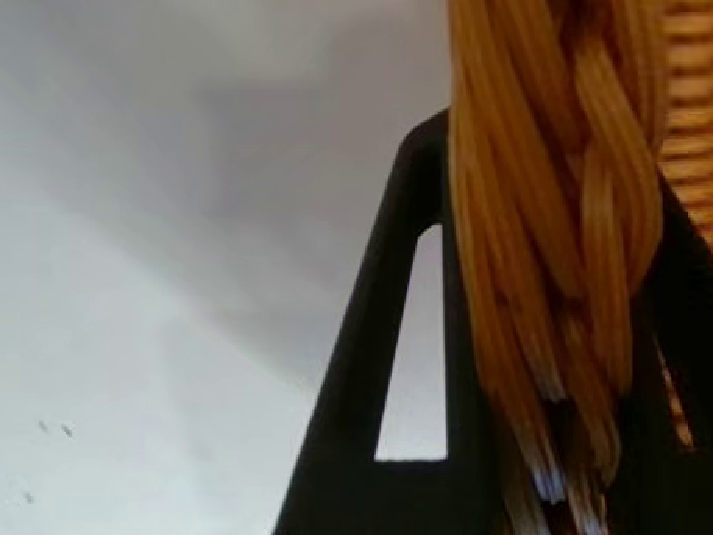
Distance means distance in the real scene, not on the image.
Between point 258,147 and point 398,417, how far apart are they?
8.0 cm

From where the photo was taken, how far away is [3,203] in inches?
6.72

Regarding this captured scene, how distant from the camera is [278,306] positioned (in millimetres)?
199

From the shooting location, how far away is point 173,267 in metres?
0.187

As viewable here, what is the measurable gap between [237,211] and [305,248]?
0.053 feet

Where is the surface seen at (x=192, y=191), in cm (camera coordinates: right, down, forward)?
(-2.8, -1.4, 17.8)

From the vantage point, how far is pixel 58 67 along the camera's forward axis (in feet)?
0.517

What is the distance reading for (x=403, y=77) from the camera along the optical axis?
0.568ft

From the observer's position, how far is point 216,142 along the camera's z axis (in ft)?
0.566

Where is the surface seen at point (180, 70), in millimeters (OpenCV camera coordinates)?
(-28, -32, 163)

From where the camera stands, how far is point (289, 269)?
0.636 ft

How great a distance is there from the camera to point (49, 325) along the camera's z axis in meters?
0.188

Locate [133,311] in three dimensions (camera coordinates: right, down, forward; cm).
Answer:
(-4.0, 0.8, 19.1)

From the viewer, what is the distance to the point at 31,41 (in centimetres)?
15.4

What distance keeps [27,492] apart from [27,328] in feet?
0.142
